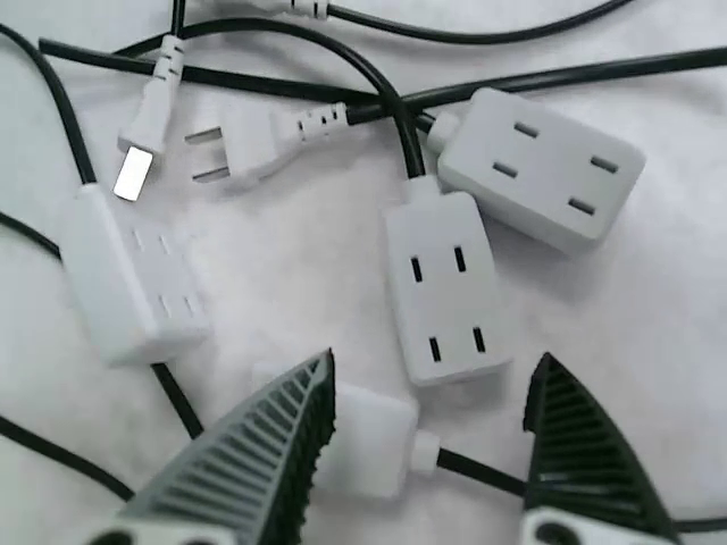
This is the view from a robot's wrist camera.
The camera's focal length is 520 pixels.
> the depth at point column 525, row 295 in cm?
14.1
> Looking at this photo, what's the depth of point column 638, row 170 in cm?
13.3
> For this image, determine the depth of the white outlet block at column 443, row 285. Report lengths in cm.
13.7
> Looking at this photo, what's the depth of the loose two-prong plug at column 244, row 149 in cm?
14.4
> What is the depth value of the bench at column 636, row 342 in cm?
13.7
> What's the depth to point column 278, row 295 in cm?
14.6
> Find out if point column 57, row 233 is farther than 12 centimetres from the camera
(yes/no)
yes
